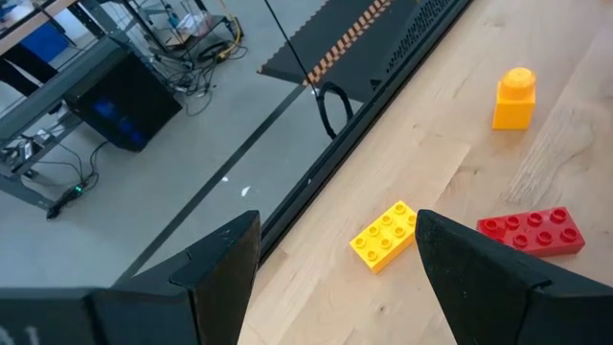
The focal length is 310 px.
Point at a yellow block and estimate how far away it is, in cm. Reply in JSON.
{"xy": [385, 236], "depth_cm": 27.7}
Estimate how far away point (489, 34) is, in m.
0.40
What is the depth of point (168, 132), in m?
2.07
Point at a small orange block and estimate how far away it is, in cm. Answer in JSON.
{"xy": [514, 99], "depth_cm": 28.5}
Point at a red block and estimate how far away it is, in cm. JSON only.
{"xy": [533, 233], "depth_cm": 23.7}
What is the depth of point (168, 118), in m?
2.13
